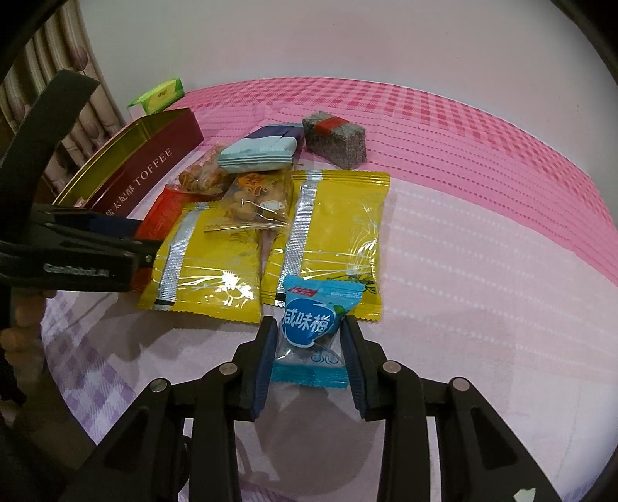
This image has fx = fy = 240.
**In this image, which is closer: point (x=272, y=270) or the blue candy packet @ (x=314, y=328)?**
the blue candy packet @ (x=314, y=328)

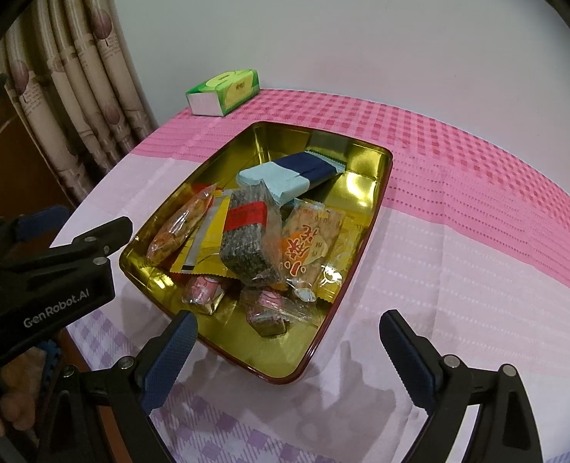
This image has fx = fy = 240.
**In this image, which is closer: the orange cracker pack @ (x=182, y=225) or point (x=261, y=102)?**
the orange cracker pack @ (x=182, y=225)

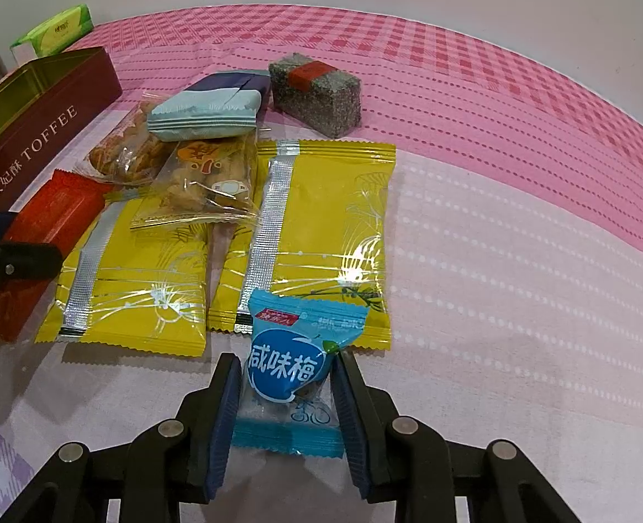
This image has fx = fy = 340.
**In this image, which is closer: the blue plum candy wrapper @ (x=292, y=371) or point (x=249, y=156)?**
the blue plum candy wrapper @ (x=292, y=371)

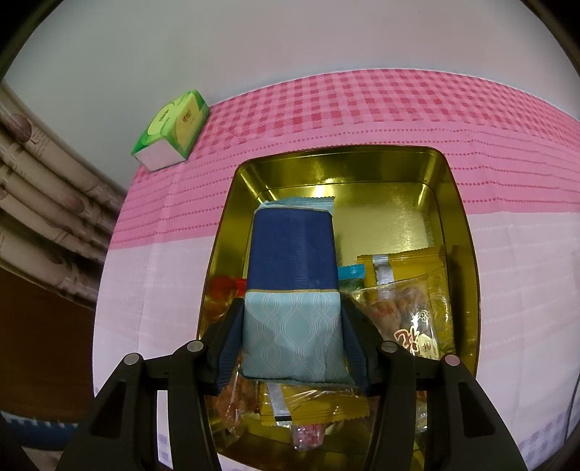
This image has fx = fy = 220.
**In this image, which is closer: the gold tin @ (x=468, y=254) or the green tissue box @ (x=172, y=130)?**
the gold tin

